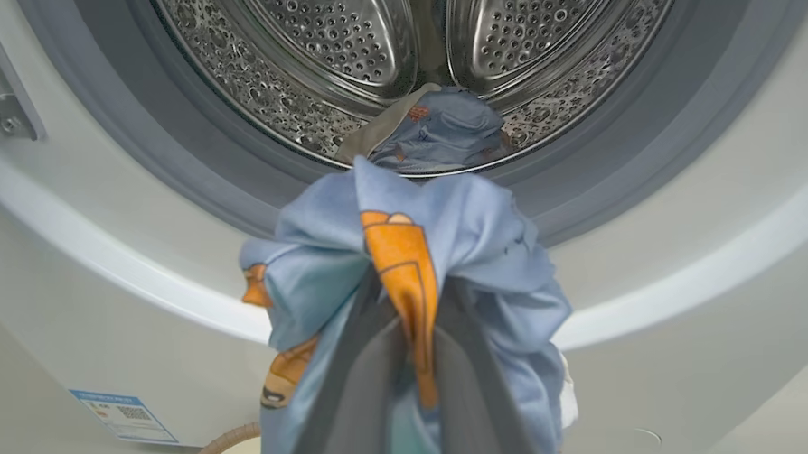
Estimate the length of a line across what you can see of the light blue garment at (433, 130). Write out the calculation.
Real size ≈ 10.2 cm
Edges: (389, 136), (502, 121)
Apparent size = sqrt((502 - 389)^2 + (136 - 121)^2) = 114 px
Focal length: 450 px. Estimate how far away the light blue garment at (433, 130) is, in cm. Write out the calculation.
Distance from the camera = focal length * real size / apparent size = 450 * 10.2 / 114 = 40.3 cm
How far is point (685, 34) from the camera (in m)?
0.23
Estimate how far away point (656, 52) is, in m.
0.26
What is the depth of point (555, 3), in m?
0.53
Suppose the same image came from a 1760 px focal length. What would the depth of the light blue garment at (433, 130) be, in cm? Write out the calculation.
Distance from the camera = focal length * real size / apparent size = 1760 * 10.2 / 114 = 157.5 cm
